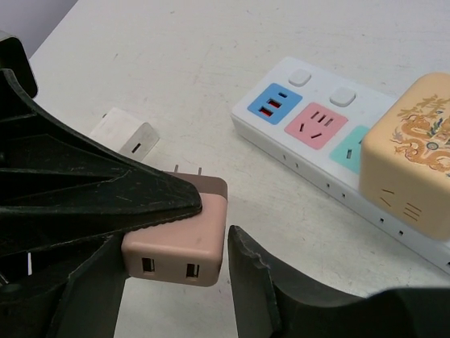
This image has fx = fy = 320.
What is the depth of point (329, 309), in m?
0.043
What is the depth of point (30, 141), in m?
0.142
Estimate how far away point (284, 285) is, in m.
0.080
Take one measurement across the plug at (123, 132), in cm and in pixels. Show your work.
True size ~ 6.4 cm
Opposite edges: (100, 121), (152, 147)
Apparent size = sqrt((152 - 100)**2 + (147 - 121)**2) = 58 px
